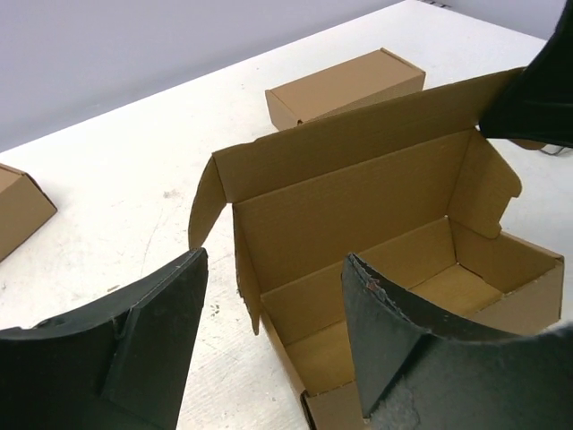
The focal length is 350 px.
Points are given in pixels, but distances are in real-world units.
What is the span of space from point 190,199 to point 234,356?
20.0 centimetres

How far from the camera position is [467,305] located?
26.3cm

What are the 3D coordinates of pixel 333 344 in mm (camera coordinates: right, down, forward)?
(37, 95, 267)

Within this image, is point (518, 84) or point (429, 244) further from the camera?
point (429, 244)

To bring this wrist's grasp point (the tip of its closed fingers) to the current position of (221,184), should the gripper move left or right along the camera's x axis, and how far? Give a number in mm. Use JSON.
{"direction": "left", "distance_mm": 28}

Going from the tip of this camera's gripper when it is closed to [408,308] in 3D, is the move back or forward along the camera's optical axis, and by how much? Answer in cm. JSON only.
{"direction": "back", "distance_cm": 6.3}

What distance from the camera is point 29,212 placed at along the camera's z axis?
1.316ft

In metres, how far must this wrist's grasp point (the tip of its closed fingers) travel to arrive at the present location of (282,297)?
0.119

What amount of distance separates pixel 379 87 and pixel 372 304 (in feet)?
1.274

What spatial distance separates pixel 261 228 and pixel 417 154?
4.35 inches

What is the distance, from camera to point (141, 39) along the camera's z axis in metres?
0.563

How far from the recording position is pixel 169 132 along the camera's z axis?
0.518 m

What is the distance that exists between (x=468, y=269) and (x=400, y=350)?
0.248m

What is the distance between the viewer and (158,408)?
0.318 feet

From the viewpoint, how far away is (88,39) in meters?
0.528

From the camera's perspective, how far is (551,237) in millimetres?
316

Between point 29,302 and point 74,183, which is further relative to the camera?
point 74,183

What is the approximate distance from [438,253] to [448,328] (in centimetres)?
23.5

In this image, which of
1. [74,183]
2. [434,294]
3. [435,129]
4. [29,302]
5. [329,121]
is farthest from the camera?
[74,183]

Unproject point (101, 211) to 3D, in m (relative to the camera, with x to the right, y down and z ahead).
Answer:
(-0.220, -0.009, 0.421)

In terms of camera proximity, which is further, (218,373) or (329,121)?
(218,373)

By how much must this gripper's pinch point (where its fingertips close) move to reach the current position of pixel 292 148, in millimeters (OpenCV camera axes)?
(9, -54, 34)

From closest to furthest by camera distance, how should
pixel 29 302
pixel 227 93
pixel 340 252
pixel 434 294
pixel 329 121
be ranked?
pixel 329 121 → pixel 340 252 → pixel 434 294 → pixel 29 302 → pixel 227 93

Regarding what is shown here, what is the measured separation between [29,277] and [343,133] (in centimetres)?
36.8

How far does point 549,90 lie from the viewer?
17.6cm

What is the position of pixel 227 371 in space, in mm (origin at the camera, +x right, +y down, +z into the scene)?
(-45, 120, 277)

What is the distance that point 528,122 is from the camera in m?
0.193
